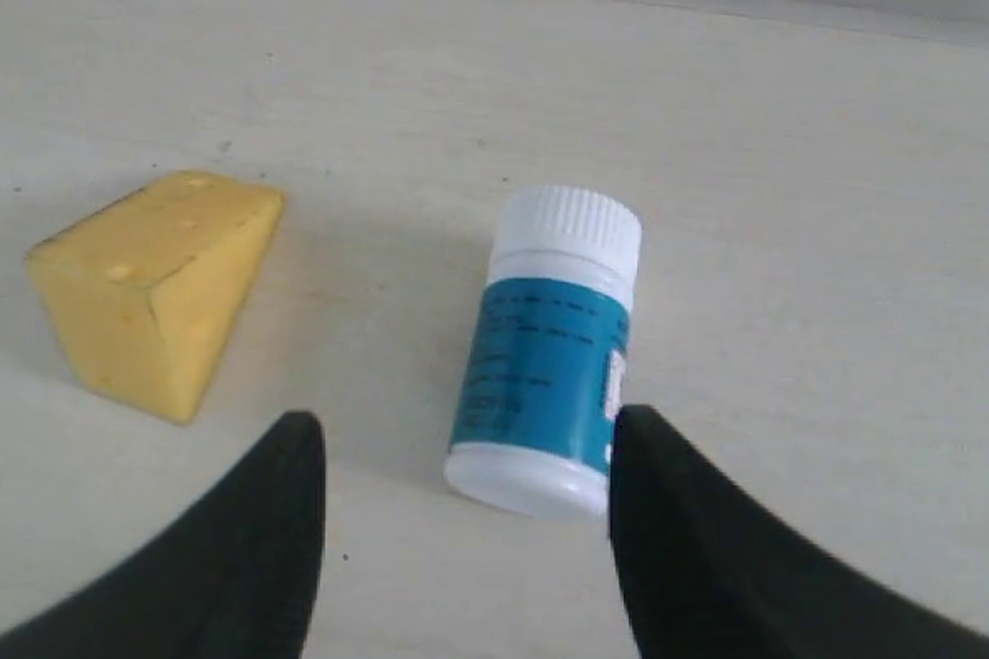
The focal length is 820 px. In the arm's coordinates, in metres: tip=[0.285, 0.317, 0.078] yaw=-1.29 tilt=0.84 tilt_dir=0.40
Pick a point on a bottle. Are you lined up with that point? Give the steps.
Bottle: at (539, 392)
Where the gripper would land if it went straight down: (509, 545)
Offset right in the image ≈ 0.009 m
Offset up in the image ≈ 0.024 m
Image right, in the arm's axes = (cos(yaw), sin(yaw)) = (cos(-1.29), sin(-1.29)) = (0.277, -0.961)
Image up, in the arm's axes = (-sin(yaw), cos(yaw)) = (0.961, 0.277)
Move = offset right × image right + offset up × image up = 0.009 × (0.277, -0.961) + 0.024 × (0.961, 0.277) = (0.026, -0.002) m
Goal = tip + move = (0.285, 0.317) + (0.026, -0.002) = (0.311, 0.315) m
Length of the move = √(0.026² + (-0.002)²) = 0.026 m
Lined up (within 0.02 m)? 0.026 ≥ 0.02, so no
